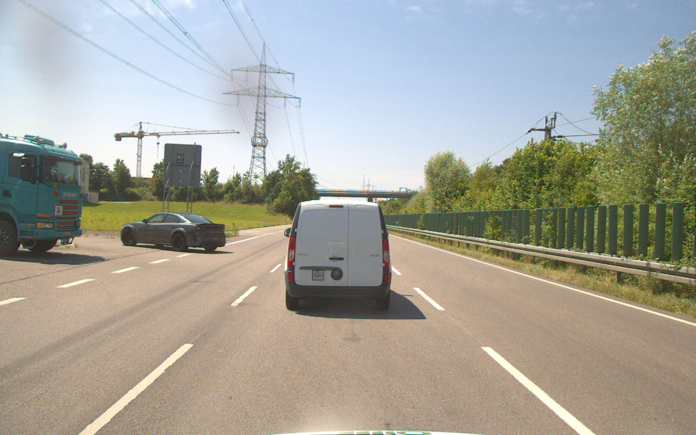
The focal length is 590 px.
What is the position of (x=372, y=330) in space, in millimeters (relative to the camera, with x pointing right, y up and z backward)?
(252, -1532, -8055)

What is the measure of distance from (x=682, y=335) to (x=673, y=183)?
9.89m

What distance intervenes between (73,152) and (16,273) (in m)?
6.55

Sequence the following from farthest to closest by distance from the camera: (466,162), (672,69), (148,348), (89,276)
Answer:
(466,162) > (672,69) > (89,276) > (148,348)

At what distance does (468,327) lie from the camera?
8173 mm

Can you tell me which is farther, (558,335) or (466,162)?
(466,162)

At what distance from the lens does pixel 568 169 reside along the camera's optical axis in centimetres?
2539

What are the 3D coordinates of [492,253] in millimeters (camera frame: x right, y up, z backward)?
(5838, -1602, -24636)

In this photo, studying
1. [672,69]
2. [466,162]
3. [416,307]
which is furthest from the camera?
[466,162]

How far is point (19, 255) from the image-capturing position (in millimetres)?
18394

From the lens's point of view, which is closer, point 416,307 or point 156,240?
point 416,307

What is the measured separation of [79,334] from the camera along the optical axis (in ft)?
24.5

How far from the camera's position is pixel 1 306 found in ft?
31.1

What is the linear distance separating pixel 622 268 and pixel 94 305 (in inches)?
443

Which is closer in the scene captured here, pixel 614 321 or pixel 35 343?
pixel 35 343

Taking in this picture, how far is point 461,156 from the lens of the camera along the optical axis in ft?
178

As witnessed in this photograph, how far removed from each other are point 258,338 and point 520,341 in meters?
3.28

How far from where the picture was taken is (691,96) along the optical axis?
17.3 metres

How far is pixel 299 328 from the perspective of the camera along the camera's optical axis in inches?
330

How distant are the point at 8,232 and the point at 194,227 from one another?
6.93m

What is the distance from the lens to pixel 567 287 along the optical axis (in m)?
13.5

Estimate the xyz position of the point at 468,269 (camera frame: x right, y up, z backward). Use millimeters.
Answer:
(3525, -1627, -17913)

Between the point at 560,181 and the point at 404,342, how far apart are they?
19.0 metres
